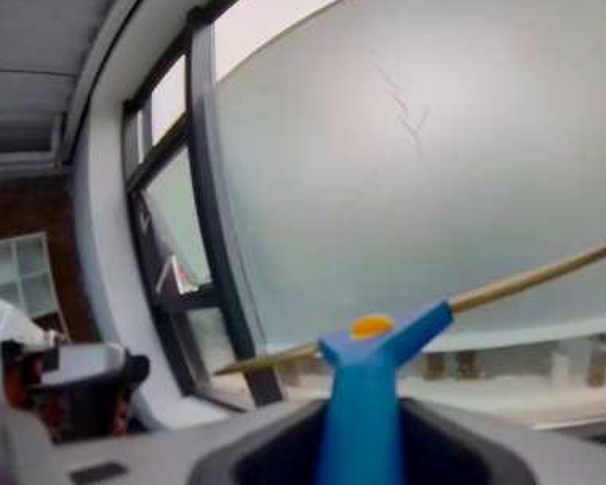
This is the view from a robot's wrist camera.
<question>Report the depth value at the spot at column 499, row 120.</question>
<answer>About 18.4 in</answer>
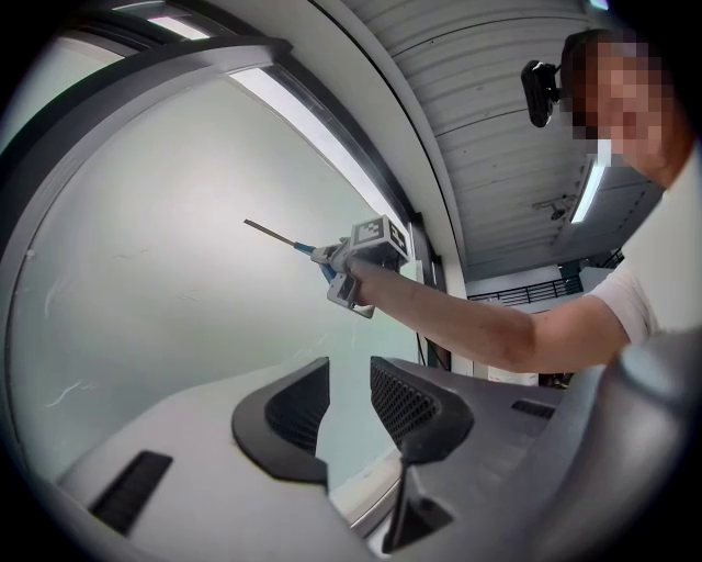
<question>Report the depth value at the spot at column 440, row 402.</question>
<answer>About 1.9 in</answer>
